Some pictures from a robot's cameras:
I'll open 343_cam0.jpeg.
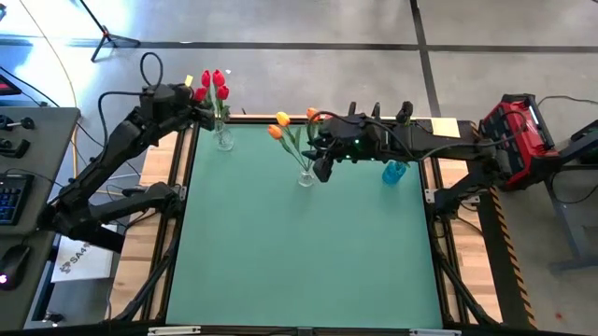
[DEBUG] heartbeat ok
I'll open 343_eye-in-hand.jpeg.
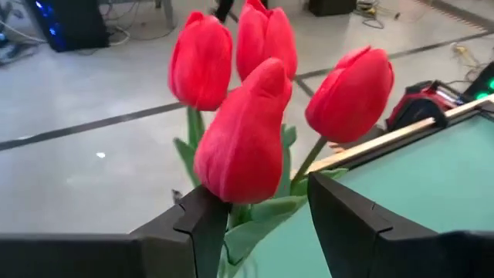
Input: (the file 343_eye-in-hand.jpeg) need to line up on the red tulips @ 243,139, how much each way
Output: 12 millimetres to the left and 30 millimetres up to line up with the red tulips @ 243,139.
